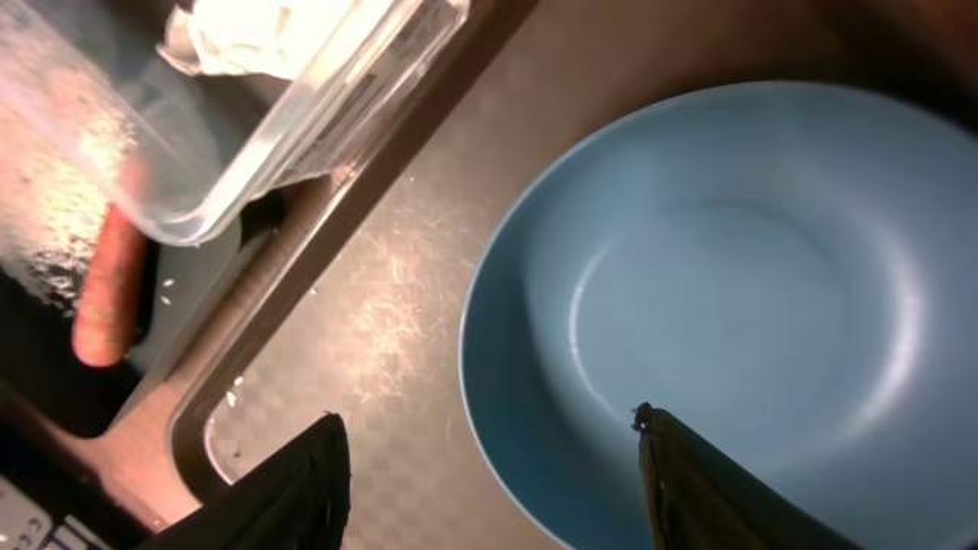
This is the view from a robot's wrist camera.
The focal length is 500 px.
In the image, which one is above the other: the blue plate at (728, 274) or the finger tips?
the blue plate at (728, 274)

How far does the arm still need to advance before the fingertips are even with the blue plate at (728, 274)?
4.9 in

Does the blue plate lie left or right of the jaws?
right

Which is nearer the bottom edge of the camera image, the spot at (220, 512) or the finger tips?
the spot at (220, 512)

